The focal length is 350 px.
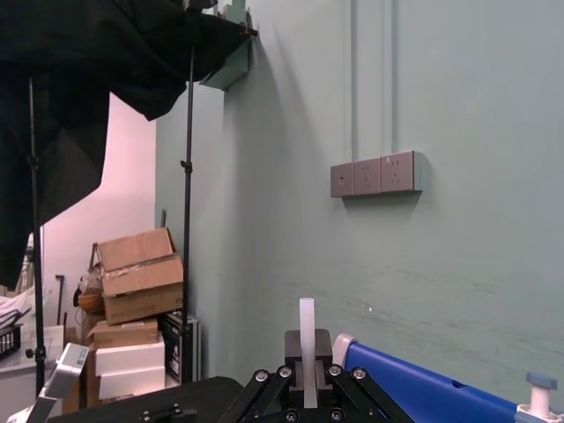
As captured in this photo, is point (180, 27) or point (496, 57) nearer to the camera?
point (496, 57)

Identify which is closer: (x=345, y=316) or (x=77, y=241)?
(x=345, y=316)

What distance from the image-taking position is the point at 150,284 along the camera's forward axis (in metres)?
1.781

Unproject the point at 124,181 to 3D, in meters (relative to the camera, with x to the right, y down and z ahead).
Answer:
(-1.177, -0.257, 2.530)

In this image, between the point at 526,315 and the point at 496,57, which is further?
the point at 496,57

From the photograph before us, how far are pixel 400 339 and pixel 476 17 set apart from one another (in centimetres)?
69.6

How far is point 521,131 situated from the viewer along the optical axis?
1.981 feet

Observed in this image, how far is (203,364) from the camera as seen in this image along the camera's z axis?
1788 millimetres

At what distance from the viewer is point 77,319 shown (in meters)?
2.351

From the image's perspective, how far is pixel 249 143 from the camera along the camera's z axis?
1401mm

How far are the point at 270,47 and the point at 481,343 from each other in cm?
116.1

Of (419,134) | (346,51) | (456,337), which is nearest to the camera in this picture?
(456,337)

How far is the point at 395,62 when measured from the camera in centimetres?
82.3

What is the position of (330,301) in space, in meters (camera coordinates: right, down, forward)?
(0.129, 0.245, 1.004)

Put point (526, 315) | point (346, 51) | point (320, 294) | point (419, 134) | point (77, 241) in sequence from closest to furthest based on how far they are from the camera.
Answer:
point (526, 315), point (419, 134), point (346, 51), point (320, 294), point (77, 241)

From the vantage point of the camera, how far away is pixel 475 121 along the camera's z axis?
0.668m

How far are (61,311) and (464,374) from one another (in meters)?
2.500

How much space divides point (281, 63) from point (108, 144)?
177.4 centimetres

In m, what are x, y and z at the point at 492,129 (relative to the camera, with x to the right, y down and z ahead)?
(0.386, -0.163, 0.644)

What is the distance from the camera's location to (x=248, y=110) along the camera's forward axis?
1.411 metres

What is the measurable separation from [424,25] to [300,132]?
47.4 centimetres

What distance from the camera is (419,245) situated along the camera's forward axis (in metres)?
0.768

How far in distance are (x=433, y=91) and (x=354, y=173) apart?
25.5 cm
